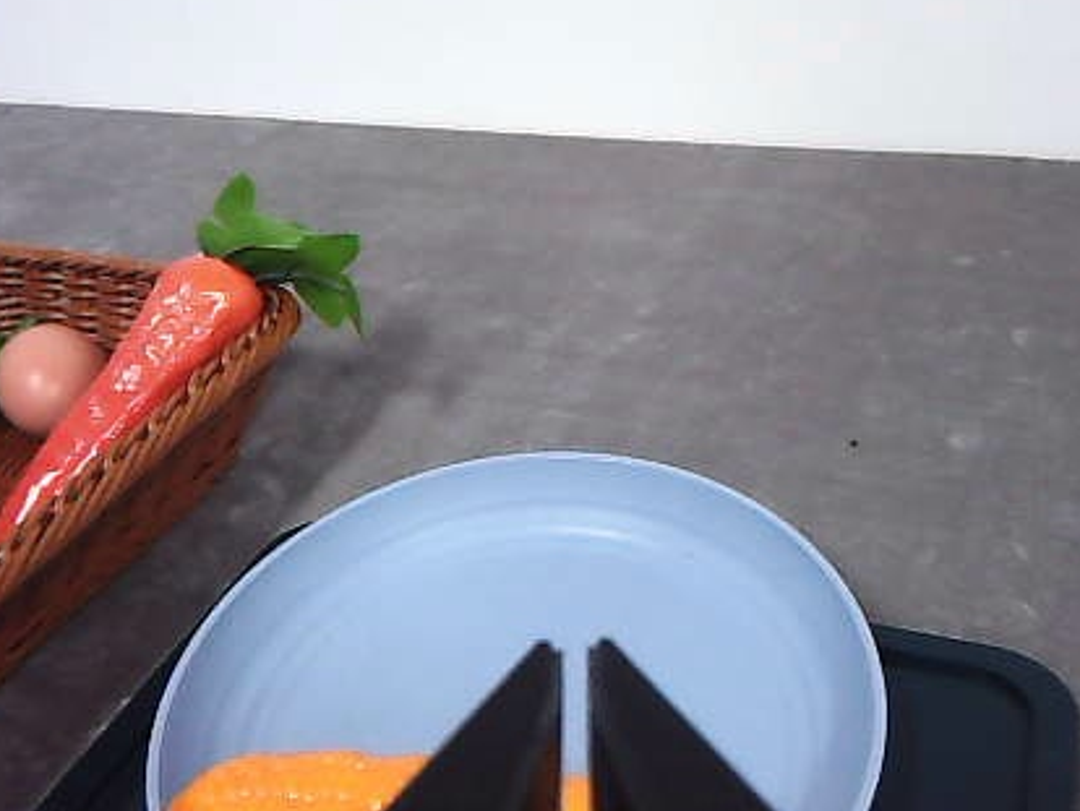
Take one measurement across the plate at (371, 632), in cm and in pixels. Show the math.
Physical size ≈ 19.8 cm
Edges: (152, 727), (868, 631)
Size in the image = √((868 - 152)² + (727 - 631)²) = 722 px
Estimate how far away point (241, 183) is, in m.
0.459
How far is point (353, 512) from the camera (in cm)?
39.2
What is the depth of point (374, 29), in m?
0.746
